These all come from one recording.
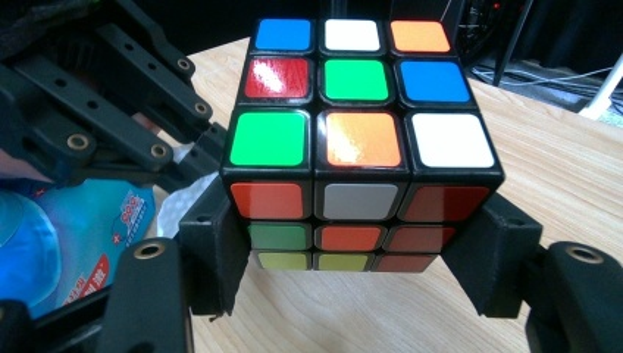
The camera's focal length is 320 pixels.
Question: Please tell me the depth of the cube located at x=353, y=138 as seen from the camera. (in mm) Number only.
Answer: 63

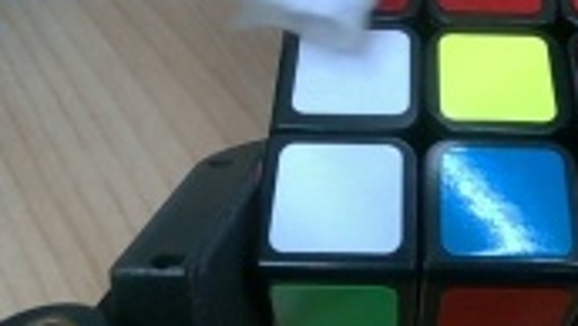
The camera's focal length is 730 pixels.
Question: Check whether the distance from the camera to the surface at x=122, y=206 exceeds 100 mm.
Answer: yes

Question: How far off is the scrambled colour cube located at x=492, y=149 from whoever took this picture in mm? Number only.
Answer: 78

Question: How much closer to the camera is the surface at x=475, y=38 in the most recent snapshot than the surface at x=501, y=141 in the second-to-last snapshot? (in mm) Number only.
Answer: 217

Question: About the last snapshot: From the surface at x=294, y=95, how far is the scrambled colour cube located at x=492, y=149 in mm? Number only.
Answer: 24

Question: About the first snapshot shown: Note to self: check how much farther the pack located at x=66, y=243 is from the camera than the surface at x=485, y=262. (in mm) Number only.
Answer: 92

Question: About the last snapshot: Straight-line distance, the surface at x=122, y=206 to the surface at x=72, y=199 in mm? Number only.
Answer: 12

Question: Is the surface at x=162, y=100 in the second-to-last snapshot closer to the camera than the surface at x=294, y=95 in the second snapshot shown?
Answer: no

